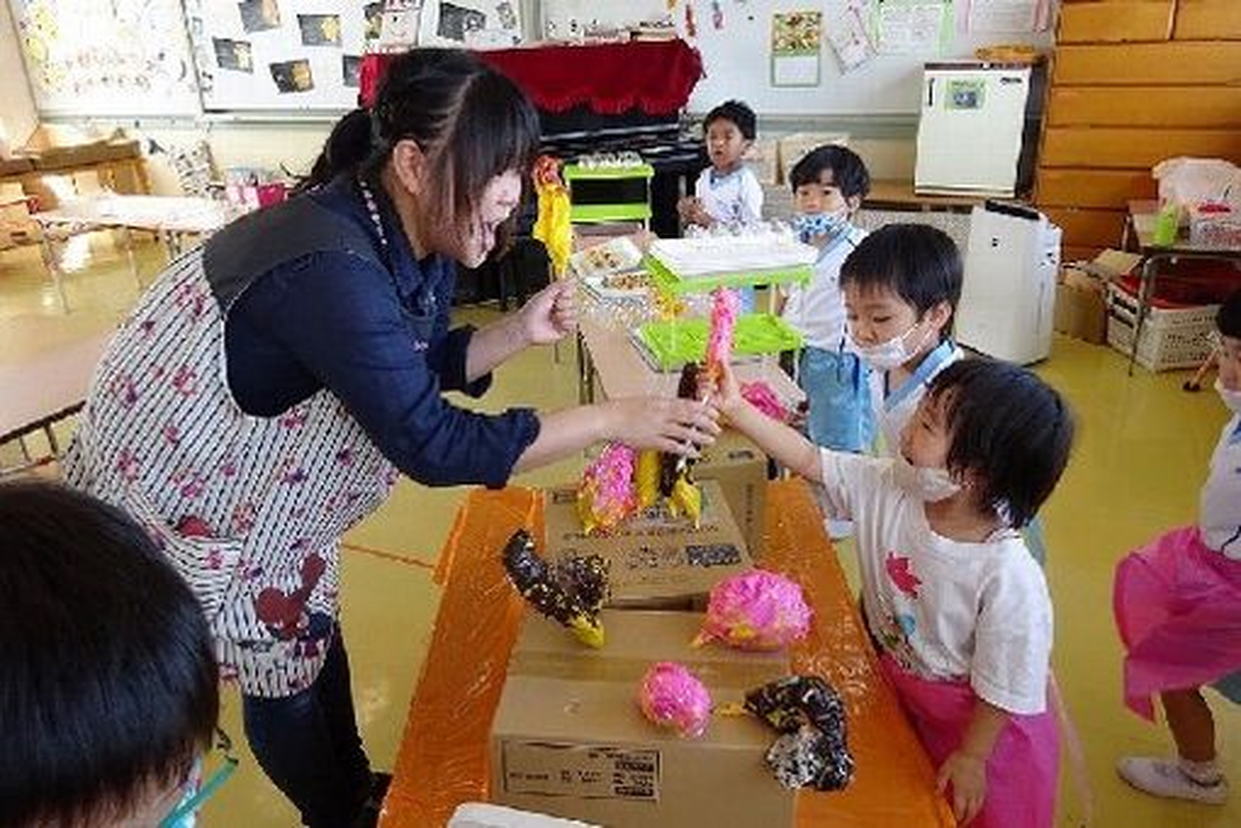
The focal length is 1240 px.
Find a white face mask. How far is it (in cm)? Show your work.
Position in the image: (889, 351)
Edges: (857, 354), (925, 342)
Size in pixels = sqrt((925 - 857)^2 + (354 - 342)^2) = 69 px
Physical size ≈ 12.3 cm
Distance = focal length * physical size / size in pixels = 1240 * 12.3 / 69 = 221.0 cm
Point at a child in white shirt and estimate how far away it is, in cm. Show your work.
Position in the image: (826, 303)
Edges: (823, 147), (833, 446)
Size in pixels = sqrt((833 - 823)^2 + (446 - 147)^2) = 299 px
Physical size ≈ 72.3 cm
Distance = focal length * physical size / size in pixels = 1240 * 72.3 / 299 = 299.8 cm
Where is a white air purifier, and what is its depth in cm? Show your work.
Position in the image: (1008, 283)
Edges: (1006, 359), (1013, 205)
Size in pixels = sqrt((1013 - 1006)^2 + (359 - 205)^2) = 154 px
Physical size ≈ 51.4 cm
Distance = focal length * physical size / size in pixels = 1240 * 51.4 / 154 = 413.9 cm
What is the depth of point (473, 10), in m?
5.523
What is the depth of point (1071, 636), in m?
2.679
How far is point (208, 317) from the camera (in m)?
1.592
